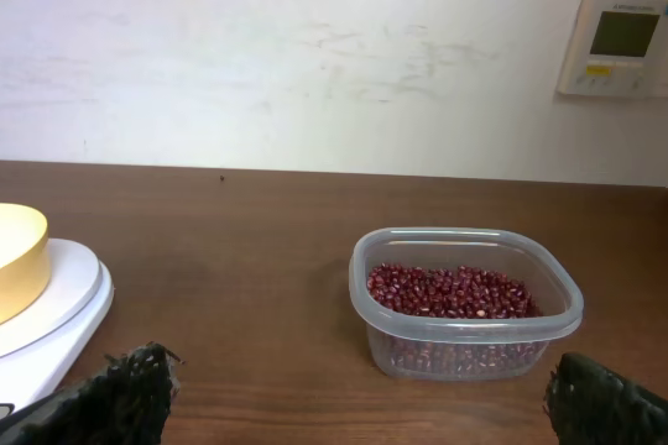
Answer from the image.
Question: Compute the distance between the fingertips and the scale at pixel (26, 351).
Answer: 0.289 m.

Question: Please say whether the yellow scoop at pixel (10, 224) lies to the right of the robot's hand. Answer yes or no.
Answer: No.

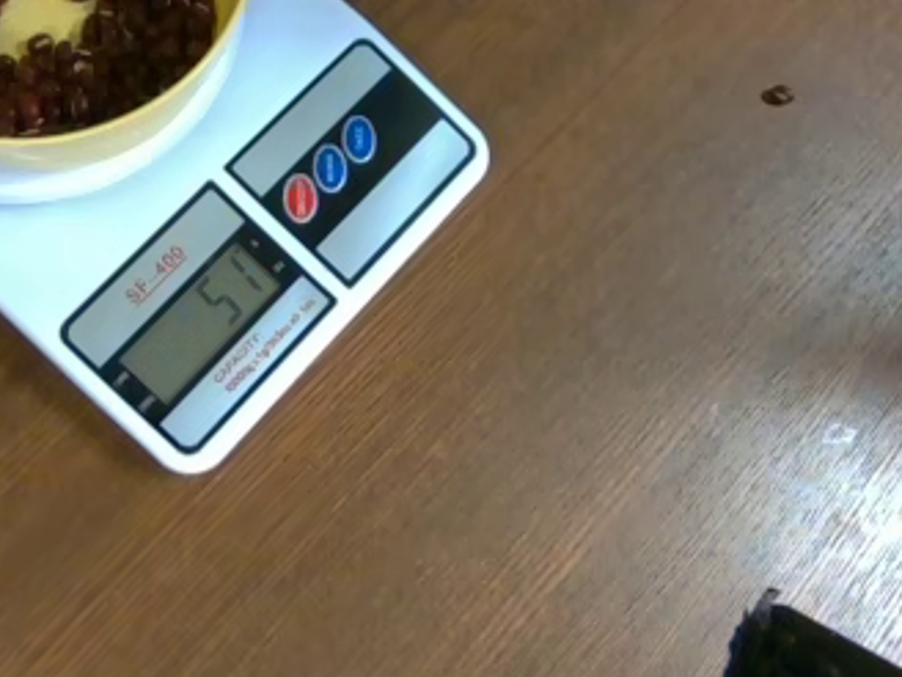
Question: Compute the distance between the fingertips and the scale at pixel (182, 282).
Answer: 0.194 m.

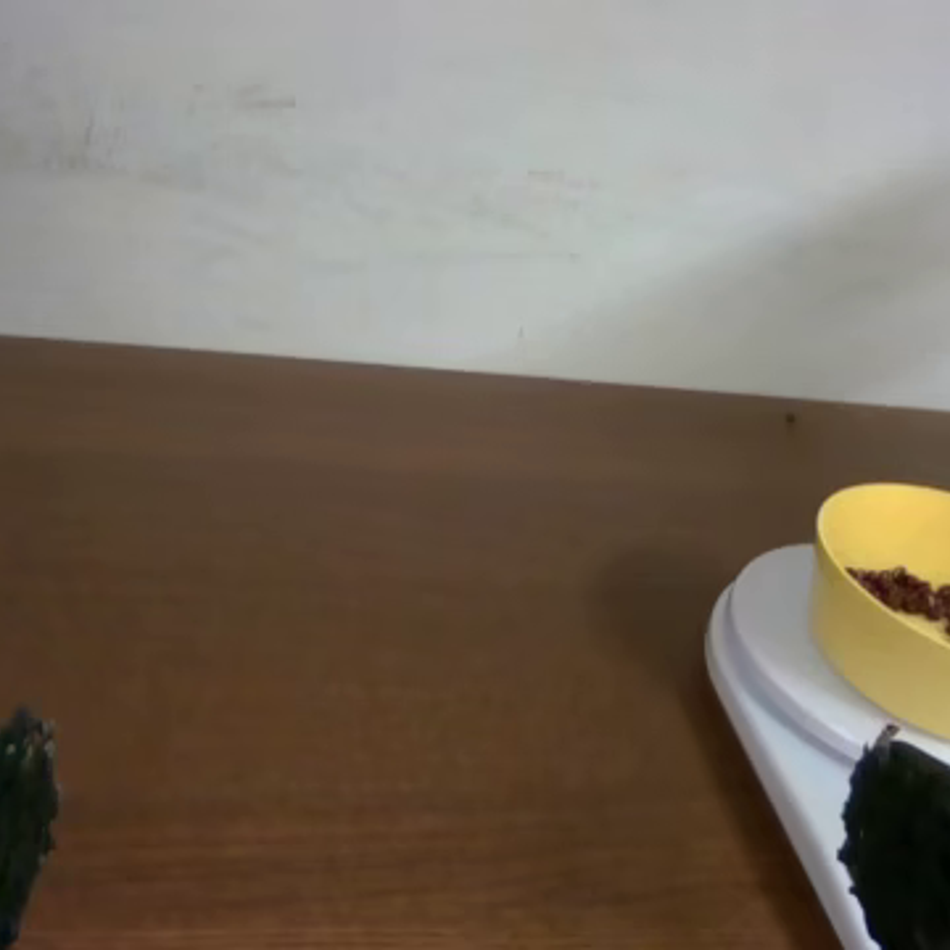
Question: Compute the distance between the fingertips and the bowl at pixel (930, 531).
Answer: 0.338 m.

